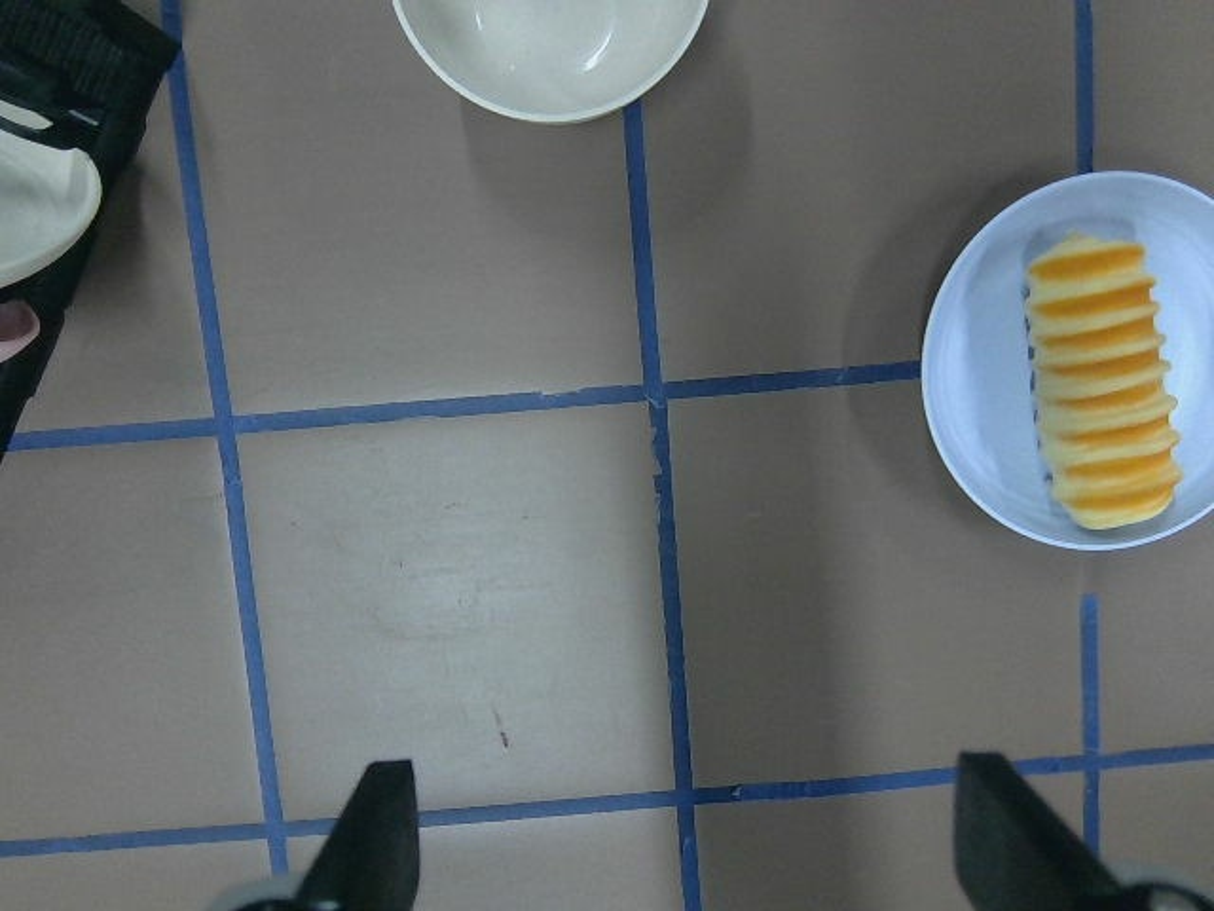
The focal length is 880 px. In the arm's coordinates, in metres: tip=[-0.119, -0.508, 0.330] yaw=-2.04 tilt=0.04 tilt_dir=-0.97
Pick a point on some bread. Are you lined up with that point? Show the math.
Bread: pixel (1106, 431)
Where the gripper would land: (626, 516)
Error right in the image: about 0.245 m
Error up in the image: about 0.045 m
Image right, in the arm's axes = (cos(yaw), sin(yaw)) = (cos(-2.04), sin(-2.04)) = (-0.452, -0.892)
Image up, in the arm's axes = (-sin(yaw), cos(yaw)) = (0.892, -0.452)
Move = error right * image right + error up * image up = 0.245 * (-0.452, -0.892) + 0.045 * (0.892, -0.452) = (-0.071, -0.239) m
New position = tip + move = (-0.119, -0.508) + (-0.071, -0.239) = (-0.190, -0.747) m
Length of the move = sqrt((-0.071)^2 + (-0.239)^2) = 0.249 m
Lined up (within 0.02 m)? 0.249 >= 0.02, so no
